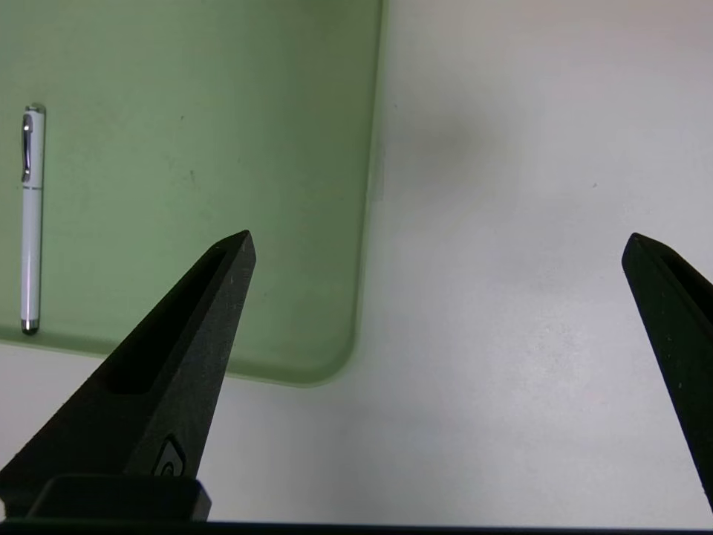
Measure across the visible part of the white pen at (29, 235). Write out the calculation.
Real span ≈ 13.9 cm
Edge pixels: (27, 333), (34, 105)
Span in the image = √((34 − 27)² + (333 − 105)²) = 228 px
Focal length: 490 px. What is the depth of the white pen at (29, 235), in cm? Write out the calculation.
Distance = focal length × real span / span in the image = 490 × 13.9 / 228 = 29.9 cm
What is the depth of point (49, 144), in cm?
29.0
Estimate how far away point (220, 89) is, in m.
0.279
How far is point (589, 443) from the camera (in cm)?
27.7
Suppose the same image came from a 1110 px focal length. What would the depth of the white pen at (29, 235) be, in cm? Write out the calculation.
Distance = focal length × real span / span in the image = 1110 × 13.9 / 228 = 67.7 cm
